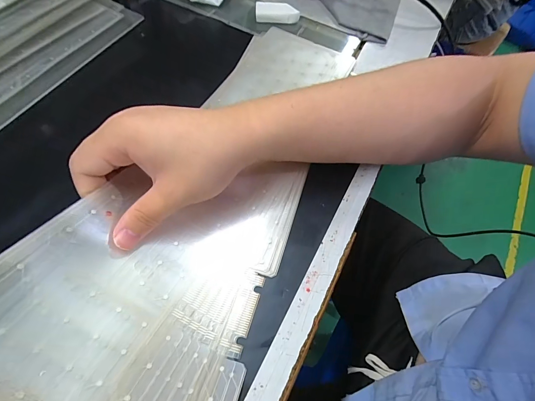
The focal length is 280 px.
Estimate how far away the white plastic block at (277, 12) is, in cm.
35.1
